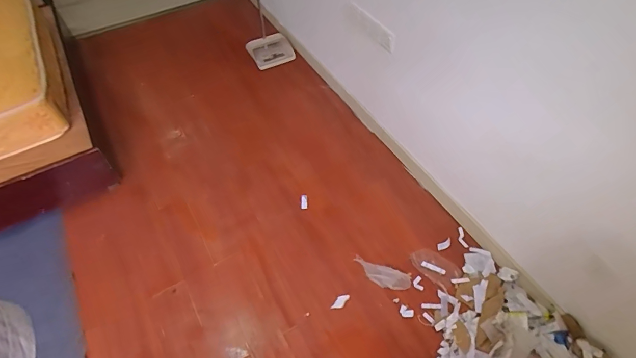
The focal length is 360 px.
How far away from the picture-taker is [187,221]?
1.703 m

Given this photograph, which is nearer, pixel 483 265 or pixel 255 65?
pixel 483 265

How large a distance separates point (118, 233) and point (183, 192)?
0.331 metres

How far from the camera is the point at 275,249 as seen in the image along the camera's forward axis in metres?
1.603

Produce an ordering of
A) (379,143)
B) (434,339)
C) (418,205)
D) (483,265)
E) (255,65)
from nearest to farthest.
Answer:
(434,339), (483,265), (418,205), (379,143), (255,65)

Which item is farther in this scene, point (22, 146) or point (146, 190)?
point (146, 190)

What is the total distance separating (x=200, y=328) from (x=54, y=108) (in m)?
1.096

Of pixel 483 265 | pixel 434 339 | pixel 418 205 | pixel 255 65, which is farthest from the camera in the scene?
pixel 255 65

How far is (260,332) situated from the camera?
1411mm

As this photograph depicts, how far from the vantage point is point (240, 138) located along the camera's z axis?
2.011 meters

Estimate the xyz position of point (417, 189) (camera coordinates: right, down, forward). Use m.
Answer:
(0.479, 0.050, 1.762)

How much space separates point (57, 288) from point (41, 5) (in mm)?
1780

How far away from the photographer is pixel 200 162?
1902 mm

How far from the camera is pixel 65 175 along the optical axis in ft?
5.064

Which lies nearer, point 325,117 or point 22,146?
point 22,146

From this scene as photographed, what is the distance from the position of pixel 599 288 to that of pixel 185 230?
167.8cm

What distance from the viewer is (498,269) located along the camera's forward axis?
1.503m

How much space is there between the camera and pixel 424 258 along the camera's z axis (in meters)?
1.562

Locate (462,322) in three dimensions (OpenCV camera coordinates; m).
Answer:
(0.548, 0.542, 1.383)

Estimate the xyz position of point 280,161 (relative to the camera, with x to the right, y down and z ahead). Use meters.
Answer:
(-0.197, -0.089, 1.895)

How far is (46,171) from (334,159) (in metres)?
1.267

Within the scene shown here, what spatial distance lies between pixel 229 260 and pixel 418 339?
2.725ft

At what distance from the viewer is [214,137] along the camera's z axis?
202.9 cm
